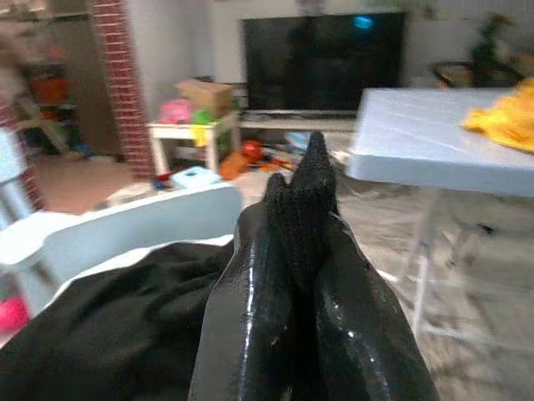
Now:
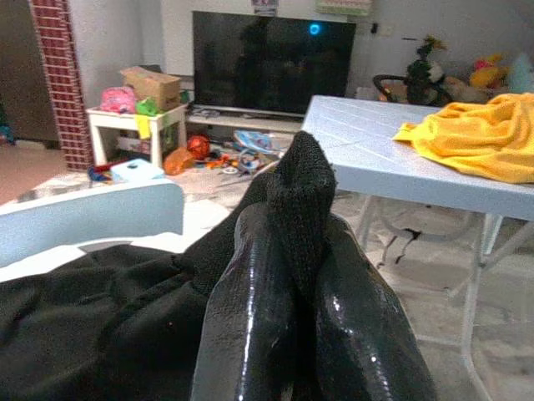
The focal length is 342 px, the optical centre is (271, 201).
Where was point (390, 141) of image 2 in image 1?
[456, 129]
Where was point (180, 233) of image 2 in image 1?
hidden
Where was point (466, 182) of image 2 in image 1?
out of view
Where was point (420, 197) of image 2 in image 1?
[496, 187]
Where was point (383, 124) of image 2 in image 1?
[446, 112]
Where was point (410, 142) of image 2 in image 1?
[479, 128]
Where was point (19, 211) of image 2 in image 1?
[96, 219]
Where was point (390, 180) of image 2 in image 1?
[460, 170]
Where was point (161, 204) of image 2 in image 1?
[220, 207]
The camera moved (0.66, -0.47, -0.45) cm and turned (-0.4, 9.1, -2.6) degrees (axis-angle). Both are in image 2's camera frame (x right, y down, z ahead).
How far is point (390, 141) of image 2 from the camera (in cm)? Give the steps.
Same point in image 1: (456, 129)
Lens distortion: small
Without the rotation = (456, 129) rotated by (0.4, -9.1, 2.6) degrees = (394, 138)
Disparity in x = 394 − 390 = 4 px, too small to triangulate
Estimated depth ≈ 70.3 cm
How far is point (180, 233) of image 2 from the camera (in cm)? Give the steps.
Same point in image 1: hidden, so can't triangulate
Estimated depth ≈ 74.9 cm
